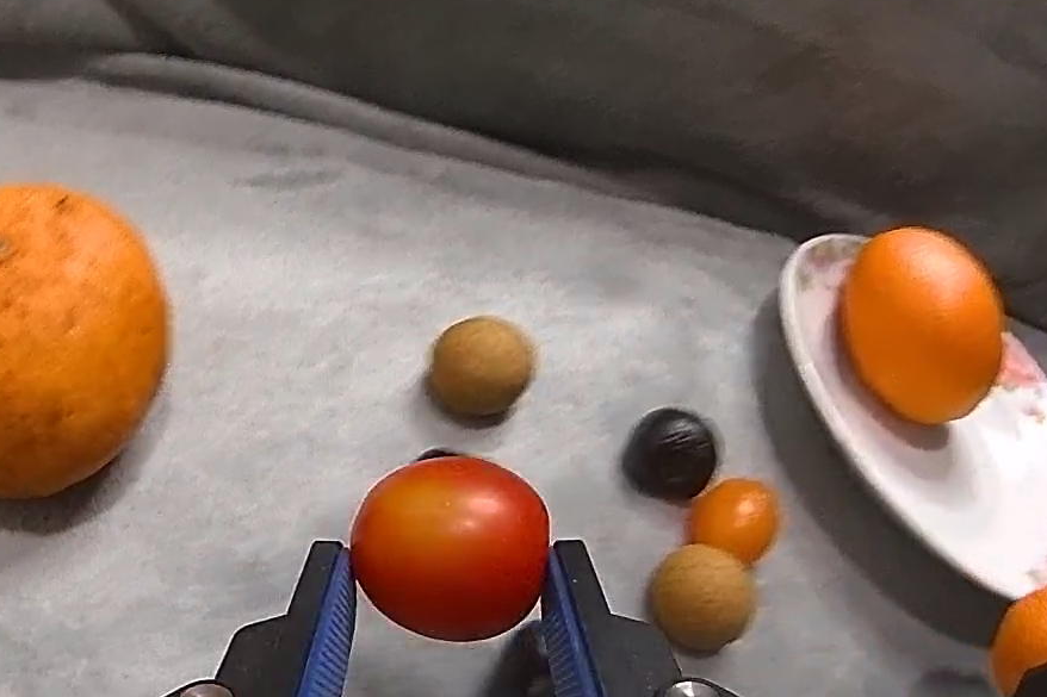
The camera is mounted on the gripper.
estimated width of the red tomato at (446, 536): 1.3 in
